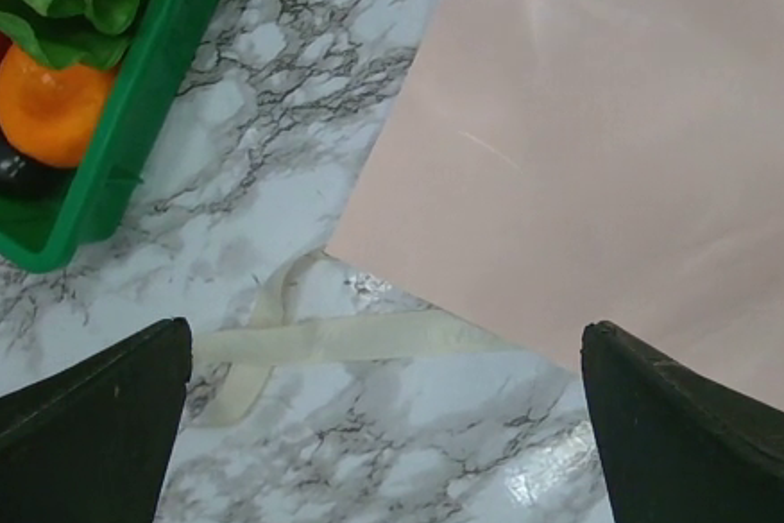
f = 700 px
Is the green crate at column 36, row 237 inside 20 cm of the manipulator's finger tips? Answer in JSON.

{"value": false}

